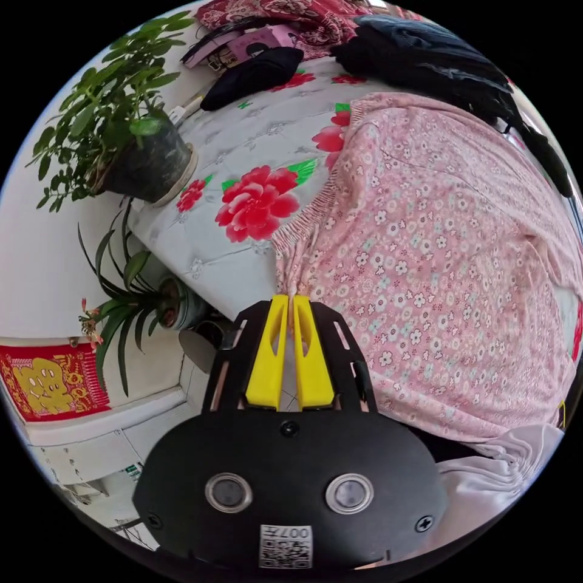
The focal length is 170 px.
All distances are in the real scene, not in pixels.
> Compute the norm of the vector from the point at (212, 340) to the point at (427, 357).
814 mm
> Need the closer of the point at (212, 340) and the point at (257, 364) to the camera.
The point at (257, 364)
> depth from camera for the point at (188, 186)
258 mm
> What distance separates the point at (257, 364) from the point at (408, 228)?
181 mm
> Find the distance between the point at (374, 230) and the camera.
155 mm
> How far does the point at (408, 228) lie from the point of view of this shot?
142 mm
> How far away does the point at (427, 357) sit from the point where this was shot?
129 mm
